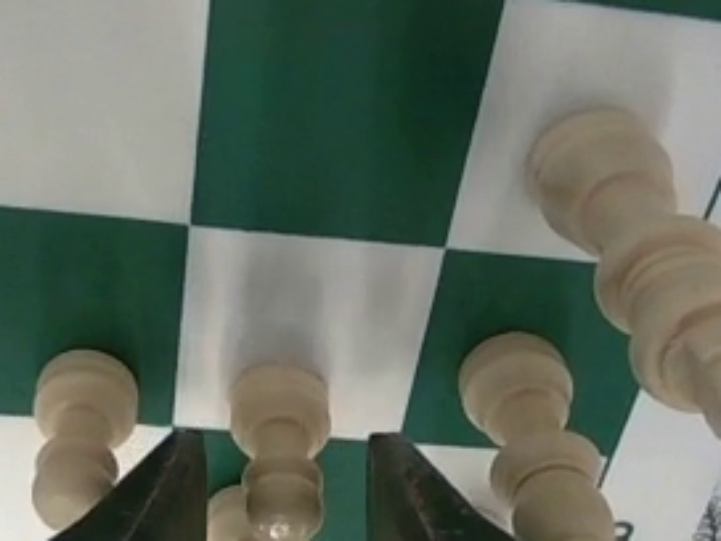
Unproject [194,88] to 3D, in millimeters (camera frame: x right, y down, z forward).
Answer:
(-22, -24, 136)

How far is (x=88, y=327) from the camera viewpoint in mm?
153

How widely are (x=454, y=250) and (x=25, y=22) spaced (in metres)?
0.067

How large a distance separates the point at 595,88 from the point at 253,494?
0.073 metres

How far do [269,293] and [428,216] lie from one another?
0.085 feet

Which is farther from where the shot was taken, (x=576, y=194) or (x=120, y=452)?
(x=120, y=452)

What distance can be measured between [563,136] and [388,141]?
2.3 cm

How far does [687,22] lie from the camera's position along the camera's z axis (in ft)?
0.455

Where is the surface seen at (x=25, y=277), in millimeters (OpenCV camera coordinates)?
(-49, 1, 147)

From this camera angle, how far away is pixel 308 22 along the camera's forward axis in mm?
133

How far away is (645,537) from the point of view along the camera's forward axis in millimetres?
189

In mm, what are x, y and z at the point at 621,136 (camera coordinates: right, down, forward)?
(34, -17, 138)

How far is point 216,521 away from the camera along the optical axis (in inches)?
6.61

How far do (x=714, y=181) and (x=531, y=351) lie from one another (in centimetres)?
3.5

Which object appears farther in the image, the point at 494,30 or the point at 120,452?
the point at 120,452

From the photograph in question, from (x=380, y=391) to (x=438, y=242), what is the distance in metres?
0.028

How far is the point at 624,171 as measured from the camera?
13.3 centimetres

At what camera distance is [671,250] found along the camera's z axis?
118 mm

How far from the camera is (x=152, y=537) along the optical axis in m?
0.103

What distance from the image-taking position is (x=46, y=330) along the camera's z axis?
15.2 centimetres
